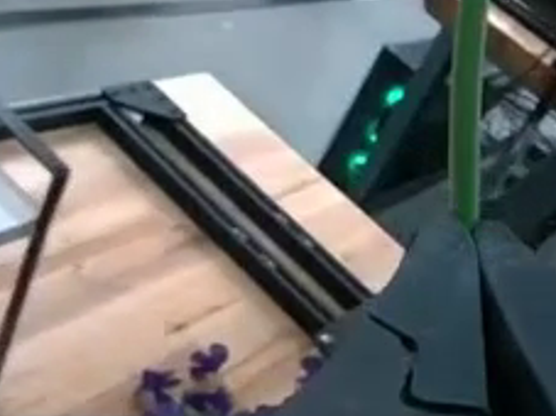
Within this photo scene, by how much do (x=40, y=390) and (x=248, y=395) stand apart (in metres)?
0.144

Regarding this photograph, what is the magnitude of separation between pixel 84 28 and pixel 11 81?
45.4 centimetres

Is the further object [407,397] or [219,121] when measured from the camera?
[219,121]

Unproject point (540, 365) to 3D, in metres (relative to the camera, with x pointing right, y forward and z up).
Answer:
(0.023, 0.070, -0.014)

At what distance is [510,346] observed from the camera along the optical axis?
0.075m

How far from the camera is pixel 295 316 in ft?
2.267

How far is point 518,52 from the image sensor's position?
159.9 centimetres

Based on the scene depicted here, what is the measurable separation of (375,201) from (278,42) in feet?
3.958

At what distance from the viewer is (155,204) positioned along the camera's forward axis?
73.5 cm

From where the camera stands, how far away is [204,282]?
685 mm

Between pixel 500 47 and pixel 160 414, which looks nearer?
pixel 160 414

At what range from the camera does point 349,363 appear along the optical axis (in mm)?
68

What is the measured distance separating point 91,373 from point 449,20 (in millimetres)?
1326

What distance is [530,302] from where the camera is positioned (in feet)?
0.260

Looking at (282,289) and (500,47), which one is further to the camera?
(500,47)

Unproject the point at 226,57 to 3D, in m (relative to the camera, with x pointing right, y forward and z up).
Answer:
(-0.179, 2.901, 0.548)

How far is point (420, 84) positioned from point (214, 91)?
1039mm

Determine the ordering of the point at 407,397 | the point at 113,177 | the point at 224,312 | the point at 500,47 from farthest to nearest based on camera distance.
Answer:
the point at 500,47 > the point at 113,177 > the point at 224,312 > the point at 407,397

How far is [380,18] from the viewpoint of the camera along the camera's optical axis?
3.781 meters

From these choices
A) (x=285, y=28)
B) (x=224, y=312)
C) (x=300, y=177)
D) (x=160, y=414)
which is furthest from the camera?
(x=285, y=28)

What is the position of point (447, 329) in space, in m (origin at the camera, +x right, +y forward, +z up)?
(0.016, 0.073, -0.011)

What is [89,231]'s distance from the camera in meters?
0.679

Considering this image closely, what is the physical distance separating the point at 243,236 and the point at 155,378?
0.187m
